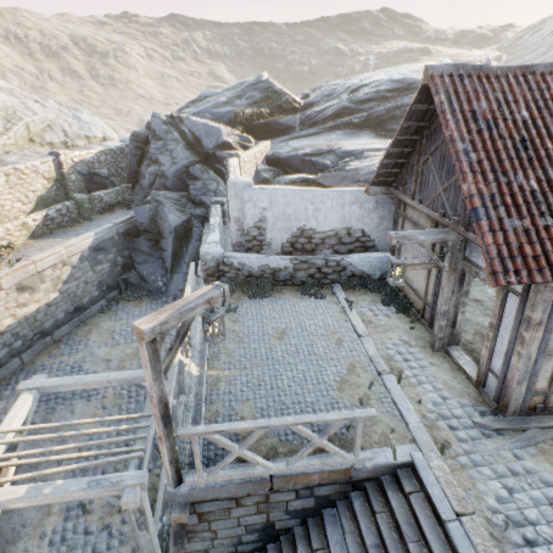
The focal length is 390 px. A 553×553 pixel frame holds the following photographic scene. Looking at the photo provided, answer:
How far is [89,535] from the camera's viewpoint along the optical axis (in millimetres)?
8915

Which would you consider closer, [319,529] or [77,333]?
[319,529]

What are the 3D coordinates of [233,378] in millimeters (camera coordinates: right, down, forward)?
(-939, 2204, 8562)

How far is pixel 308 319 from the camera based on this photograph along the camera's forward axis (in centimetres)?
1061

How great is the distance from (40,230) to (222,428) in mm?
15882

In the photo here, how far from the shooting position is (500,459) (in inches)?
257

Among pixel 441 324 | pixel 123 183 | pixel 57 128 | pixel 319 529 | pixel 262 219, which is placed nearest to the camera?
pixel 319 529

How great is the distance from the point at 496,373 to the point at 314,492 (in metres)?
4.03

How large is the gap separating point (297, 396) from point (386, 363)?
7.50 feet

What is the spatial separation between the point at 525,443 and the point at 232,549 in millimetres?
5515

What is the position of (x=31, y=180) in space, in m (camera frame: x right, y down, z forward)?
(-11.09, -4.35, 17.71)

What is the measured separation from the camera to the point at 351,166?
16.5 metres

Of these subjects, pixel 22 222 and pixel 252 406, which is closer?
pixel 252 406

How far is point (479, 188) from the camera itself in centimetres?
633

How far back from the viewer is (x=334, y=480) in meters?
6.54

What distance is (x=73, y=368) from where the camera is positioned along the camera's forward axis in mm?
14245

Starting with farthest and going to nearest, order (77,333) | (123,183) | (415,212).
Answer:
(123,183), (77,333), (415,212)

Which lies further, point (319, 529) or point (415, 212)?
point (415, 212)

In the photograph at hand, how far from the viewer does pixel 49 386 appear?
8.83 meters

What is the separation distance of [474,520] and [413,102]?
742 centimetres

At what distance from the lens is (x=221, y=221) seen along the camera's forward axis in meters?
16.9

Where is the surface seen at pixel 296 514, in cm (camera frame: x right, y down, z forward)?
(36, 419, 696)

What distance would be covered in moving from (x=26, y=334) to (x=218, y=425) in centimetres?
1222
